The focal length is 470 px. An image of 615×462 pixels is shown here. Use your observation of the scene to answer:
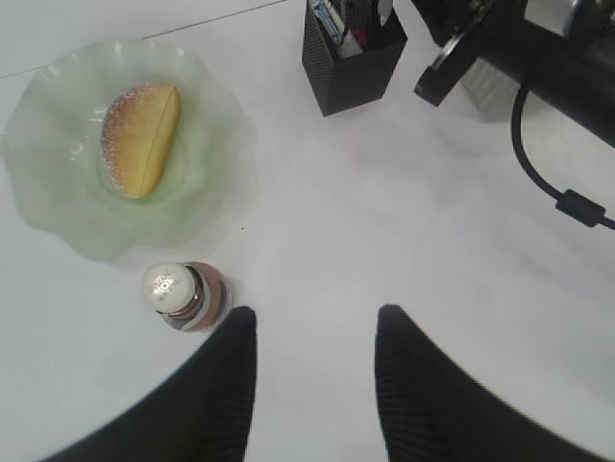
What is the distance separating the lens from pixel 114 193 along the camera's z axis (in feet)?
1.571

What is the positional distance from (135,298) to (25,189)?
13.9 cm

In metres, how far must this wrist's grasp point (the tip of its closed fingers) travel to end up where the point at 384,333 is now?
0.022

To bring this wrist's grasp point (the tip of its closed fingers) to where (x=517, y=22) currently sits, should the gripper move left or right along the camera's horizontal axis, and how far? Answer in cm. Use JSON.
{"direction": "right", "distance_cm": 13.3}

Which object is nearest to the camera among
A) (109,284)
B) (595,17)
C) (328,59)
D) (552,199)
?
(595,17)

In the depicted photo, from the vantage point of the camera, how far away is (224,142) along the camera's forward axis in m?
0.473

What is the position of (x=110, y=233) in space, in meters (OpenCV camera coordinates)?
(-0.186, 0.017, 0.449)

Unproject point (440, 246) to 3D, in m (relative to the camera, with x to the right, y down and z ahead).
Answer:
(0.137, 0.032, 0.490)

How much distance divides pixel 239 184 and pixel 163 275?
20.4cm

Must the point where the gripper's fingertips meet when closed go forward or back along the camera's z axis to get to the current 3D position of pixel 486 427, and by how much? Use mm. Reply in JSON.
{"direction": "back", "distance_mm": 52}

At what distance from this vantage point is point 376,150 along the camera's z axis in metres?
0.512

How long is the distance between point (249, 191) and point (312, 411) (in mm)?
224

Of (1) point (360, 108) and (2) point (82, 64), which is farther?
(1) point (360, 108)

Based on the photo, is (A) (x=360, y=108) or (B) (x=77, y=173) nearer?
(B) (x=77, y=173)

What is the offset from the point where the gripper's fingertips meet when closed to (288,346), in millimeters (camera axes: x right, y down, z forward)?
(-21, 94, 338)

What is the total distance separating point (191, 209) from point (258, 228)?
70 millimetres

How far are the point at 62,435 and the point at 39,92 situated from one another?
12.48 inches

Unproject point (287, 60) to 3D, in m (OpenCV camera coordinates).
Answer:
(-0.023, -0.175, 0.533)

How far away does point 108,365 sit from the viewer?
1.464 feet

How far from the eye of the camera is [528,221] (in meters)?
0.502

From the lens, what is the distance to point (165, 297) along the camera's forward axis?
0.302 metres

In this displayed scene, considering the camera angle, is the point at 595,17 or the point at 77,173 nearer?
the point at 595,17

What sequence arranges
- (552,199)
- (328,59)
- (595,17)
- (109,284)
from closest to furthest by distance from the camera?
(595,17), (328,59), (109,284), (552,199)

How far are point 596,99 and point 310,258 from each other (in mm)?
279

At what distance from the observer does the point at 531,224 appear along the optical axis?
50.1 cm

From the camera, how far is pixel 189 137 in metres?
0.497

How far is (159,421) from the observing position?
71 millimetres
